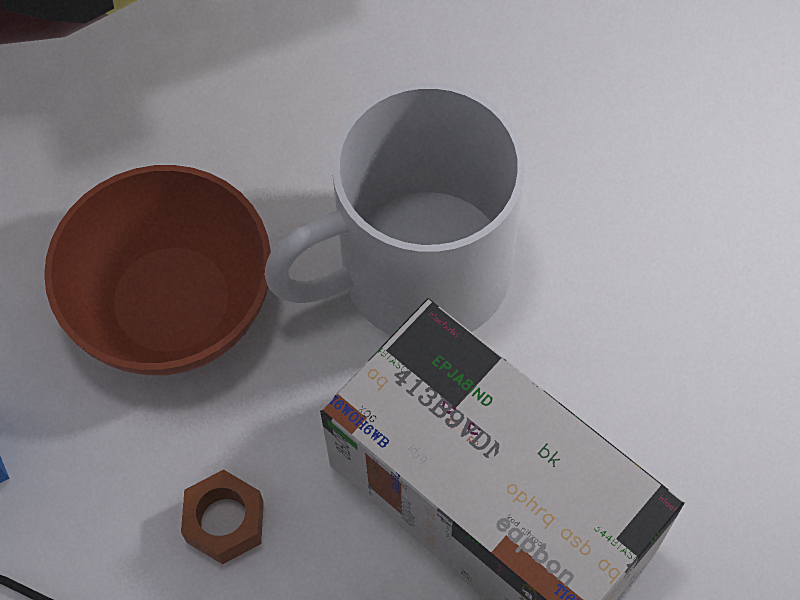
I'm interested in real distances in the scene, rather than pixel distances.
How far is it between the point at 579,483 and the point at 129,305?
23.1cm

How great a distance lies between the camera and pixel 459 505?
0.569m

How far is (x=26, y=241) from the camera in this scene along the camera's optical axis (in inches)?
27.51

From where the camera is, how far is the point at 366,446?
22.79 inches

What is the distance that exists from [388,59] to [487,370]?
0.691ft

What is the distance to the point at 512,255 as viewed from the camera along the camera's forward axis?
0.653 m

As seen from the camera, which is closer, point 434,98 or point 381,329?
point 434,98

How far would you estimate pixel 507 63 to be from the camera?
0.735m

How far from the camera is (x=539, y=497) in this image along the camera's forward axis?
1.869 feet

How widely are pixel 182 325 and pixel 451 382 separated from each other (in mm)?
149

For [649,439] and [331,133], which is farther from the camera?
[331,133]

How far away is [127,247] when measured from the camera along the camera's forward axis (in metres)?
0.686

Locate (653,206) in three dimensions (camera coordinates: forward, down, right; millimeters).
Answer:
(702, -44, 119)

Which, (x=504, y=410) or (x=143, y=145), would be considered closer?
(x=504, y=410)

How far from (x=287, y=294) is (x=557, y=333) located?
0.415ft

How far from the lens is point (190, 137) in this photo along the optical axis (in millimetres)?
720

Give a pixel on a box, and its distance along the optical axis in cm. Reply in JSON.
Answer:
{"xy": [493, 469], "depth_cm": 57.4}

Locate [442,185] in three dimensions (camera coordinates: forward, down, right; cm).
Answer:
(69.4, -5.3, 2.0)

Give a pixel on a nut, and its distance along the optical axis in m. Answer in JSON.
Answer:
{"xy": [214, 493], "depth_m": 0.637}
